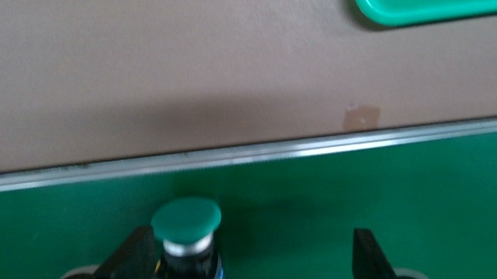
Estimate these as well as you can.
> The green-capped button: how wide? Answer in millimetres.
~40 mm.
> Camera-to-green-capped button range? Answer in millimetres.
~198 mm.
